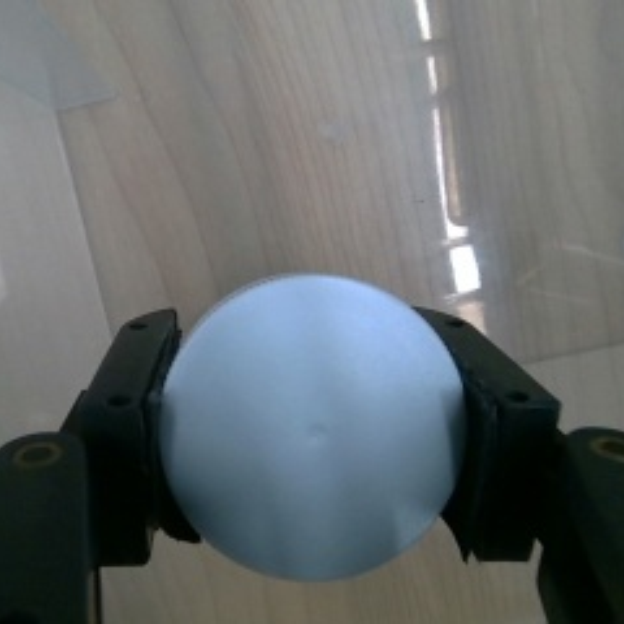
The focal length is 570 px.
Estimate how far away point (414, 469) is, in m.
0.077
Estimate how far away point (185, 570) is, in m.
0.168
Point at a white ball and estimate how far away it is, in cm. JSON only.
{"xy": [315, 425], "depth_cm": 7.7}
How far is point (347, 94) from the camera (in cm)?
14.4
